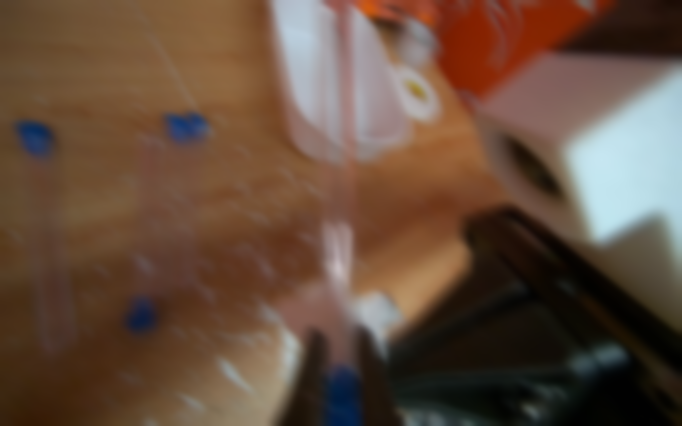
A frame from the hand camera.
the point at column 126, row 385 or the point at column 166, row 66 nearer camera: point at column 126, row 385
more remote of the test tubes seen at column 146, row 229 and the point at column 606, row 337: test tubes seen at column 146, row 229
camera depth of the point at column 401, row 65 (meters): 0.488
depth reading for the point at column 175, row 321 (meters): 0.189
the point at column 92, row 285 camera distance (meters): 0.176
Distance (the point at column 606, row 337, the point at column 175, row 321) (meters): 0.250
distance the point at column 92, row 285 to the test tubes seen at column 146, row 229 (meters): 0.049
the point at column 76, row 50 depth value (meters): 0.230
